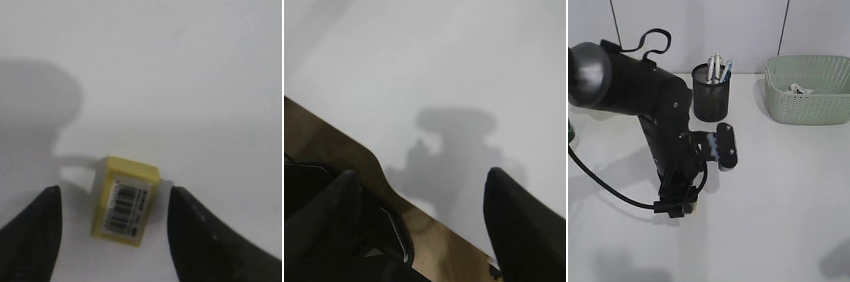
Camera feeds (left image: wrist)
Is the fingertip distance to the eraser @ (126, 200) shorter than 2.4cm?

yep

